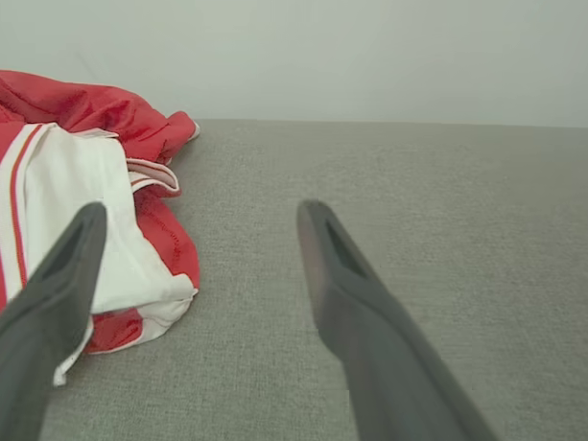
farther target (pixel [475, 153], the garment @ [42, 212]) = pixel [475, 153]
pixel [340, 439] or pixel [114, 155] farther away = pixel [114, 155]
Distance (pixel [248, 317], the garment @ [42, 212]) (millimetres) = 127
